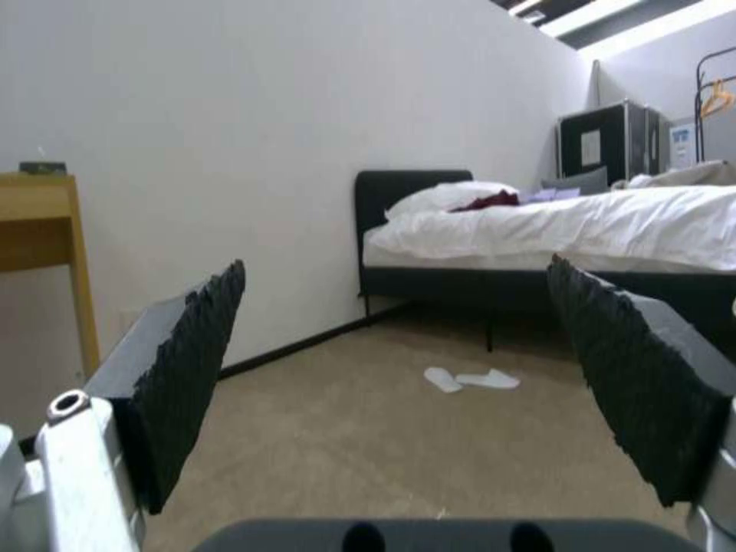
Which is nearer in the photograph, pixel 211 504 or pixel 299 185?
pixel 211 504

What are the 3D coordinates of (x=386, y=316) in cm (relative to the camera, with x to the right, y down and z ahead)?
(13.3, 22.6, 285.1)

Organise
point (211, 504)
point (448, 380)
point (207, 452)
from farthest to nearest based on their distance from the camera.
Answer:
point (448, 380), point (207, 452), point (211, 504)

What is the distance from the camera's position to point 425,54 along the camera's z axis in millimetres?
3097

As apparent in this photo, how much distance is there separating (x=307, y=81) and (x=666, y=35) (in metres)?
5.23

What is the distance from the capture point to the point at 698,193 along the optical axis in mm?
1327

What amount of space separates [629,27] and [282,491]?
6450mm

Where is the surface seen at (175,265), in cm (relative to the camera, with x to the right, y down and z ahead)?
(-98.5, -4.2, 188.6)

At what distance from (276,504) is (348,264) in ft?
5.42

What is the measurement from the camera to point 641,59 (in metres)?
5.14

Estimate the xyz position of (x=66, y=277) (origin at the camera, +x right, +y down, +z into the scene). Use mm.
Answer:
(-1314, 2, 1604)

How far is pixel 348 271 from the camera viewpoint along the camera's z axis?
8.609ft

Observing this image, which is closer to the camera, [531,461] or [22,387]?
[531,461]

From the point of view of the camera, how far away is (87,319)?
1269 mm

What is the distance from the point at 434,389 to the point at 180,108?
1616 mm

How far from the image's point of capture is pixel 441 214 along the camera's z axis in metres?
2.19

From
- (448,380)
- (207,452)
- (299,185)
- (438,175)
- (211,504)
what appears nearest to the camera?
(211,504)

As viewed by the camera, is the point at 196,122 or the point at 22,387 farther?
the point at 196,122

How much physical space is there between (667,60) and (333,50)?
4954mm

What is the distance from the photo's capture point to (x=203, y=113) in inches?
76.88

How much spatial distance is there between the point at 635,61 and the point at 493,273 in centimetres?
504.3

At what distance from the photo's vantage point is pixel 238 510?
3.475 ft

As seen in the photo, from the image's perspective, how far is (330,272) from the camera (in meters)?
2.52
